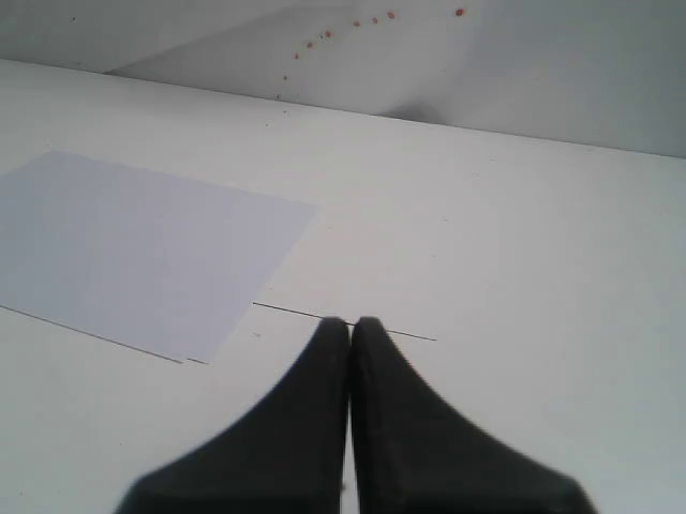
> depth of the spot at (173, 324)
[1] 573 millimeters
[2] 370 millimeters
[2] 370 millimeters
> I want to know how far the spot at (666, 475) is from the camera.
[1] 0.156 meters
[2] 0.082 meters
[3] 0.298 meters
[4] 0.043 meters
[3] 0.298 meters
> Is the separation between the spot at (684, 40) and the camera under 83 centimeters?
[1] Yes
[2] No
[1] Yes
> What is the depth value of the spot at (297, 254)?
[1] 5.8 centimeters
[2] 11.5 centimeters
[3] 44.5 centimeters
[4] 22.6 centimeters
[3] 44.5 centimeters
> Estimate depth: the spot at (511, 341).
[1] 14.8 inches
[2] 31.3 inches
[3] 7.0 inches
[1] 14.8 inches
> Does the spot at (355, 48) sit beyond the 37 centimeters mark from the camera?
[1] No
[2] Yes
[2] Yes
